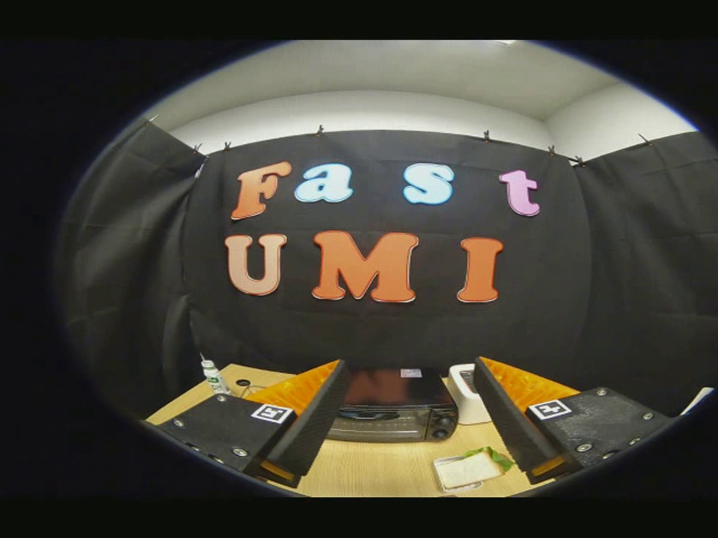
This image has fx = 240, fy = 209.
the spot at pixel [577, 135] camera depth:
1.032 m
closer one (the spot at pixel [417, 418], the spot at pixel [354, 150]):
the spot at pixel [417, 418]
distance from camera to the spot at pixel [246, 170]:
0.917 m
